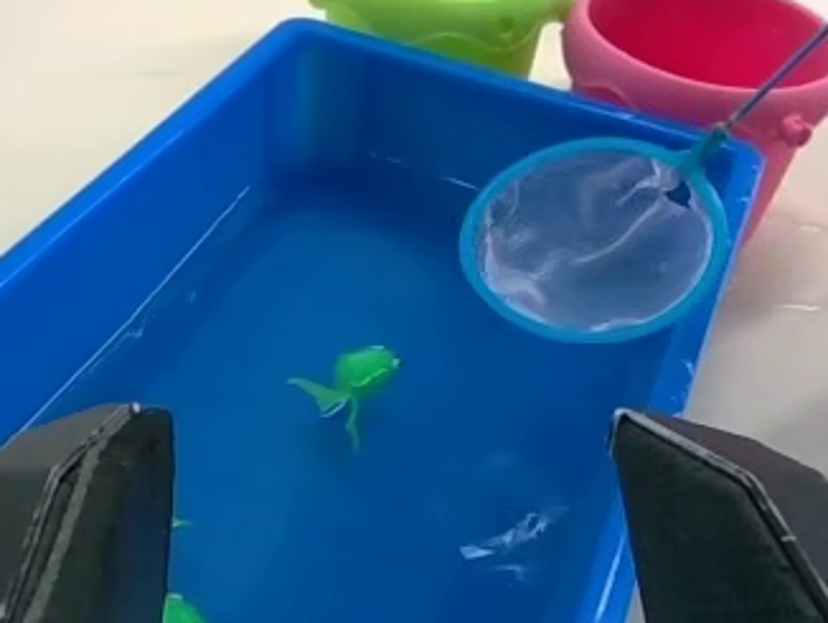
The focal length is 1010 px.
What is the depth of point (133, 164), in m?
0.304
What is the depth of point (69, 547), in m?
0.066
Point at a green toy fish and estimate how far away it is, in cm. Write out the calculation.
Location: (369, 369)
Endpoints: (323, 415), (387, 350)
Size in pixels = sqrt((387 - 323)**2 + (415 - 350)**2) = 91 px
Real size ~ 3.0 cm
Distance from the camera = focal length * real size / size in pixels = 1010 * 3.0 / 91 = 33.3 cm
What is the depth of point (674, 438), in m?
0.086
